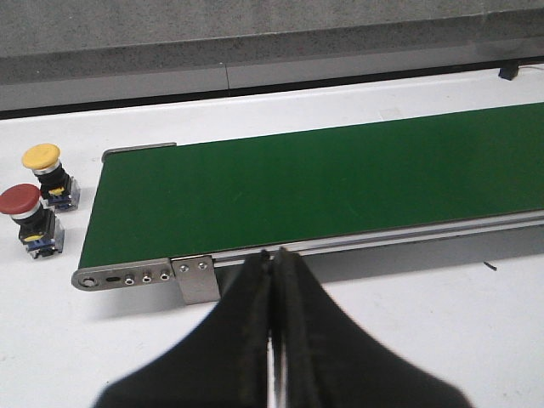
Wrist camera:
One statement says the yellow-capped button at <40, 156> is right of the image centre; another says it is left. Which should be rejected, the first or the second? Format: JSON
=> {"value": "the first"}
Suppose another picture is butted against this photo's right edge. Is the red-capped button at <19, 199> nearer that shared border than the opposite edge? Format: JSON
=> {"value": "no"}
